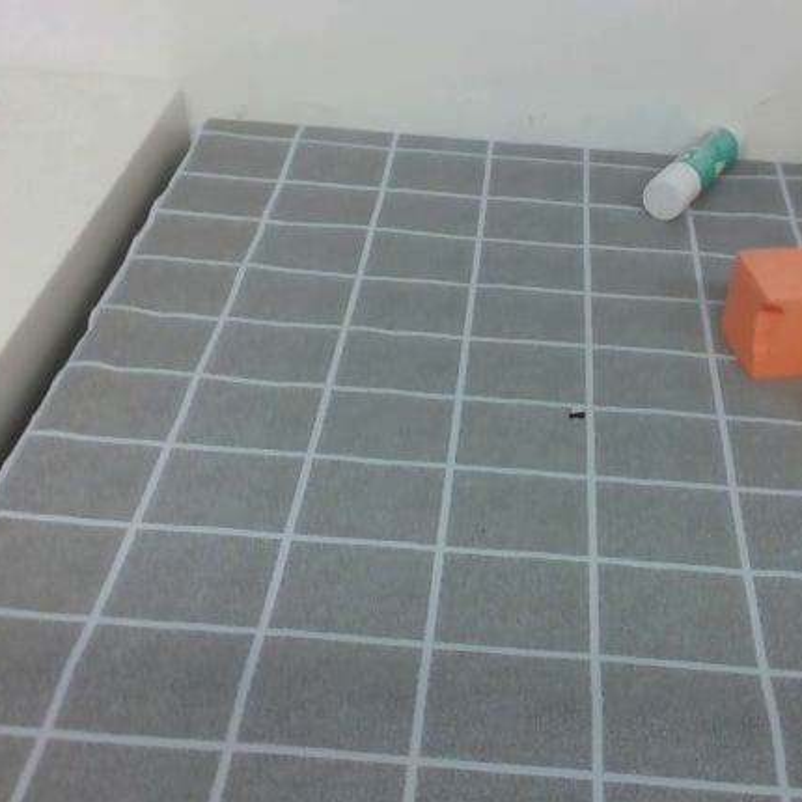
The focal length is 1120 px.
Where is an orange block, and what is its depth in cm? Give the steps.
Pixel: (791, 299)
Edge pixels: (788, 248), (793, 374)
Span in pixels = sqrt((793 - 788)**2 + (374 - 248)**2) = 126 px
Physical span ~ 5.0 cm
Distance = focal length * physical span / span in pixels = 1120 * 5.0 / 126 = 44.4 cm
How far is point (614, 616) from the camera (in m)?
0.347
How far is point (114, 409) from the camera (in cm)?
41.5
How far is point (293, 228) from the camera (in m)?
0.521
